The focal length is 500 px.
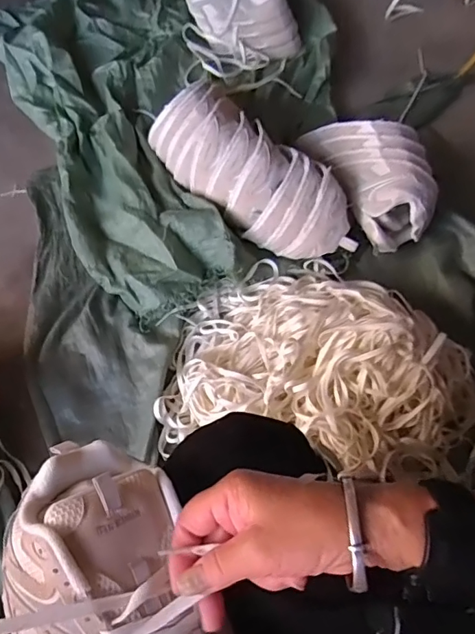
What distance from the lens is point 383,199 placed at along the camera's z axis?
2.935 feet

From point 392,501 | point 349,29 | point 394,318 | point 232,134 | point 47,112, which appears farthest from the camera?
point 349,29

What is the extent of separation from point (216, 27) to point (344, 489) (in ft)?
3.873

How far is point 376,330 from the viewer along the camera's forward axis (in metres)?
0.711

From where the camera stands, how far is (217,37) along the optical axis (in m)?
1.202

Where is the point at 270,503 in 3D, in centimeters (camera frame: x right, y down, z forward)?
(1.8, 10.5, 27.4)

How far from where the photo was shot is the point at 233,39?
120.3 cm

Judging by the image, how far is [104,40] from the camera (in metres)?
1.196

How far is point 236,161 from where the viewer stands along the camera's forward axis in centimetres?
87.1

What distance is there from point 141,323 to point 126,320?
0.028m

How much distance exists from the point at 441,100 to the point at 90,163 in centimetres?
74.6

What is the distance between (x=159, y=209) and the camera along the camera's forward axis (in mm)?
915

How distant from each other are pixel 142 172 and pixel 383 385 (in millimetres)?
600

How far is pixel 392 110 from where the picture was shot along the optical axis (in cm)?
112.1

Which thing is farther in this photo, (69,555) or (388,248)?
(388,248)

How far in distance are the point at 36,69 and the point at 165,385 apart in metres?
0.809

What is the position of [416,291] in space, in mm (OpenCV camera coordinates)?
(321, -41, 961)

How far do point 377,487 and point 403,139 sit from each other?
2.525 feet

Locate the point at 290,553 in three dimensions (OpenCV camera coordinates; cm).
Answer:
(2.8, 12.7, 25.9)

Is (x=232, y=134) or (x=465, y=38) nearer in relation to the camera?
(x=232, y=134)

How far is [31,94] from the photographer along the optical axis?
1.123 m

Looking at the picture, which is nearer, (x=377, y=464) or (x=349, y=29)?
(x=377, y=464)

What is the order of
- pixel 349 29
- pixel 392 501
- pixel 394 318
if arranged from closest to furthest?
pixel 392 501, pixel 394 318, pixel 349 29
